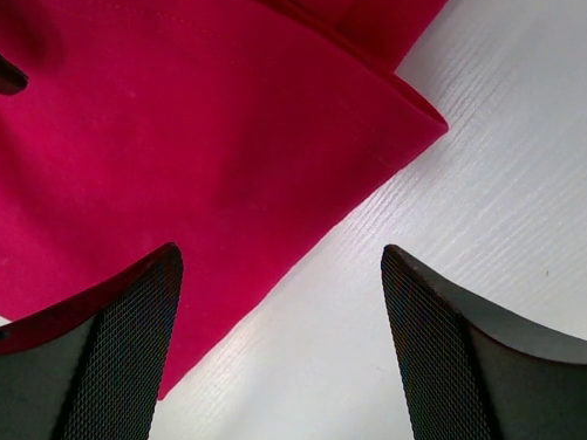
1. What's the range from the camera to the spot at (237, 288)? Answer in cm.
The camera is 20.0 centimetres from the spot at (237, 288).
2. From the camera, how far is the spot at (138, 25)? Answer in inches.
5.6 inches or so.
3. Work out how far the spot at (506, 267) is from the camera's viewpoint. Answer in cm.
I'd estimate 19.7 centimetres.
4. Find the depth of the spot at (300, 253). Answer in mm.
Around 185 millimetres.
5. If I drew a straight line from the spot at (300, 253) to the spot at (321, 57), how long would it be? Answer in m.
It's about 0.078 metres.
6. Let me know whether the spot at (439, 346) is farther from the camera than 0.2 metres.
no
